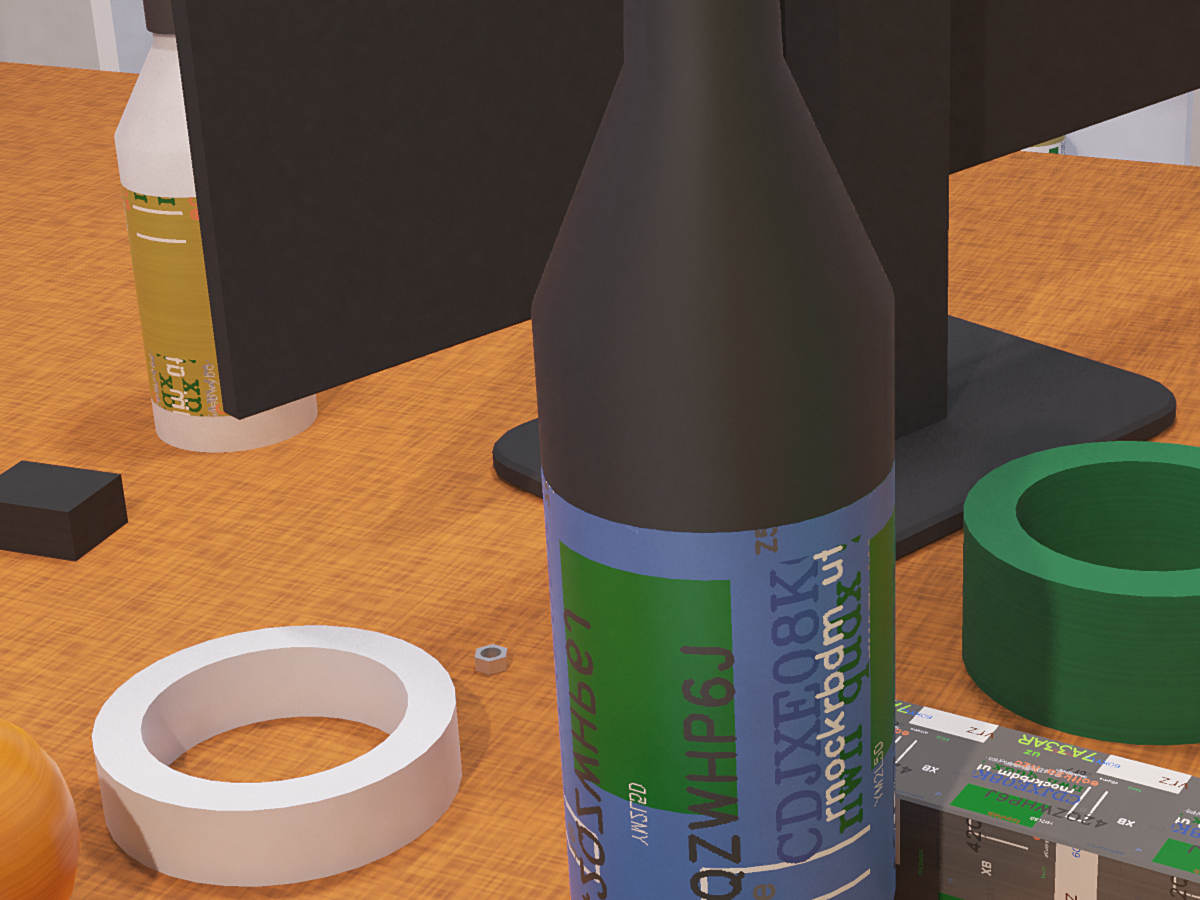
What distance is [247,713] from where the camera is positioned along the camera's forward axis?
70.5cm

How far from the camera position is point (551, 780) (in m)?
0.668

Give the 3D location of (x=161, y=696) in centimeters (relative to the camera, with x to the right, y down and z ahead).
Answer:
(-12.8, 7.2, 67.9)

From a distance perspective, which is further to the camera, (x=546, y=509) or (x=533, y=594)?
(x=533, y=594)

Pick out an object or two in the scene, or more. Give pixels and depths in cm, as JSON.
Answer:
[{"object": "nut", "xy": [491, 659], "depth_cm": 72.5}]

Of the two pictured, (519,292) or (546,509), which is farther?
(519,292)

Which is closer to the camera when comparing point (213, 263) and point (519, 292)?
point (213, 263)

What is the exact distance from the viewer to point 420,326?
0.723 meters

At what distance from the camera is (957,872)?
57.3 centimetres

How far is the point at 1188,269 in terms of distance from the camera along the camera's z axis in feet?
3.362

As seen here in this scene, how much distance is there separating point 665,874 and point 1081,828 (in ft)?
0.371

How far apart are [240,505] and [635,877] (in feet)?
1.230

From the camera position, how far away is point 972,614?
0.700 metres

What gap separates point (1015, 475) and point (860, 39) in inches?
6.28

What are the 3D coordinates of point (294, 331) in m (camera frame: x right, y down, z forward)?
(-0.091, -0.035, 0.692)

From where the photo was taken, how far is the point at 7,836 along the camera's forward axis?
1.848ft

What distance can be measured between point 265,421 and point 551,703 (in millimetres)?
236

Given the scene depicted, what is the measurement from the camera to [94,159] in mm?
1272
